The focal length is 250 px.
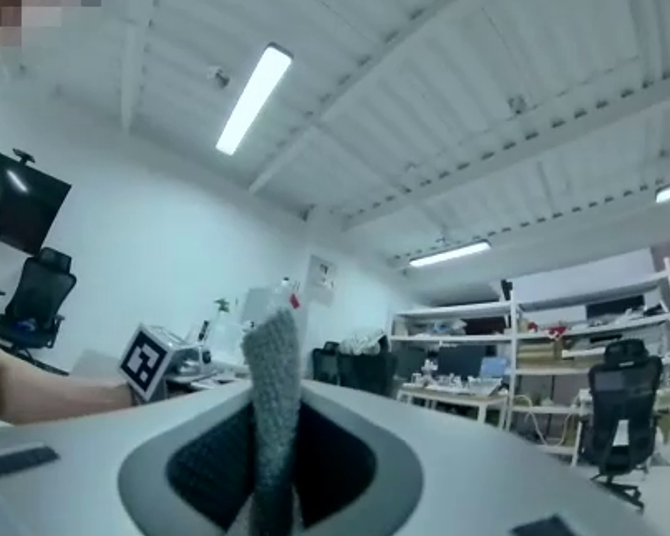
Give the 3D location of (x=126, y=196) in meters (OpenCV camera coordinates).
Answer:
(-2.184, -0.758, 2.005)

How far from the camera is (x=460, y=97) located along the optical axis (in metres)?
1.79

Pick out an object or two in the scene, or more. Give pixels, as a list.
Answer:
- fabric [269, 437]

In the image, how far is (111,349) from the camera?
5.611ft

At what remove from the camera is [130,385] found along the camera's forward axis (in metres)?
0.21

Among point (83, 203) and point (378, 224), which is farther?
point (378, 224)

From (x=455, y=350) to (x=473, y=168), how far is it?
2110 millimetres

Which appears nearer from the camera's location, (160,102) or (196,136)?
(160,102)

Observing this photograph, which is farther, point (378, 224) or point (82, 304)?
point (378, 224)

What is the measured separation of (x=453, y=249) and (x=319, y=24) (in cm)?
310.0

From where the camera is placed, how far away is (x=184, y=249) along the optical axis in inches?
93.05

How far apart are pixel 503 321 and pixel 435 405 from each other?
1836 mm

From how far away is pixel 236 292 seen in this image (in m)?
2.66

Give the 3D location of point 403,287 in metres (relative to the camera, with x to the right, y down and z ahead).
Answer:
(1.283, 0.372, 4.711)

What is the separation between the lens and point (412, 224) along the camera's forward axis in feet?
11.90

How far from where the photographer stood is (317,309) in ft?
11.00

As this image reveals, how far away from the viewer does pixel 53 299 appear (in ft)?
4.40

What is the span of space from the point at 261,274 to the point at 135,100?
2461mm
